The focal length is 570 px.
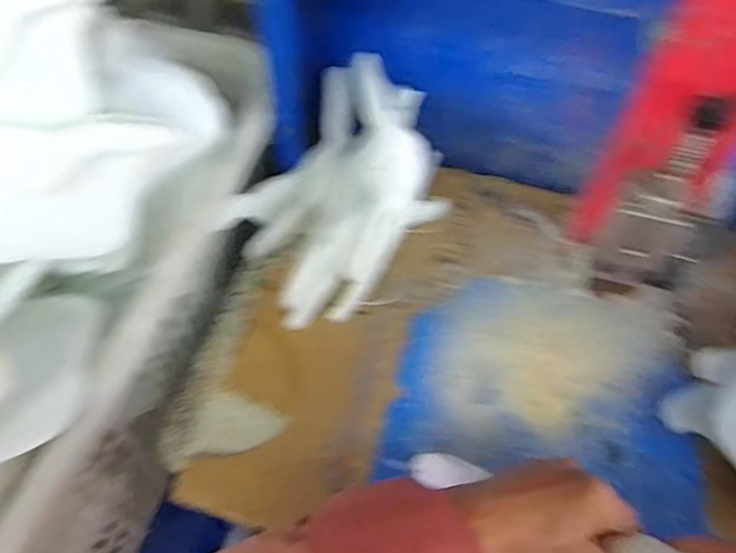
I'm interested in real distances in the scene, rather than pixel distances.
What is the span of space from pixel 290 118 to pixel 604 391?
45.2 cm

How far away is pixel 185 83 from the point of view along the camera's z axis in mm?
596

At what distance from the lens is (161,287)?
0.580 metres

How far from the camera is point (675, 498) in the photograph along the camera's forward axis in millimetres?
536

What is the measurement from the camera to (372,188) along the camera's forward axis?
0.625m

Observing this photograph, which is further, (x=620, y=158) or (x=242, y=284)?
(x=242, y=284)

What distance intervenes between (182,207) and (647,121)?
1.432 feet

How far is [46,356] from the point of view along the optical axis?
0.449 m

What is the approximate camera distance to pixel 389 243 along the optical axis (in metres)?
0.631

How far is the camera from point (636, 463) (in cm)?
55.3

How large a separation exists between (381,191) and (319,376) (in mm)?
208

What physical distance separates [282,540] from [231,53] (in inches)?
22.44

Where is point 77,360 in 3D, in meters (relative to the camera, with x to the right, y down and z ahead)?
(-0.242, 0.070, 0.471)

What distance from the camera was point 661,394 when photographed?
583 mm

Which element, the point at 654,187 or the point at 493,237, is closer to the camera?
the point at 654,187

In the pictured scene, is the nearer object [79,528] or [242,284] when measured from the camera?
[79,528]

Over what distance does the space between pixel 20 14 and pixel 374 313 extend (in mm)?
417

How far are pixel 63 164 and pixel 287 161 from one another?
0.872 feet

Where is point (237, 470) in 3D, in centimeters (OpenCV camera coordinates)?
(-12.3, 18.4, 53.8)

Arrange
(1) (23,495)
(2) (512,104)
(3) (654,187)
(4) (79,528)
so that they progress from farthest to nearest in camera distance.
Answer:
(2) (512,104), (4) (79,528), (1) (23,495), (3) (654,187)

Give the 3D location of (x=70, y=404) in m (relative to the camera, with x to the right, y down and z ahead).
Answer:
(-0.242, 0.103, 0.458)

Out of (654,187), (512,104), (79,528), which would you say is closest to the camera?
(654,187)

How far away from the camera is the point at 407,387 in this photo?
1.923 ft
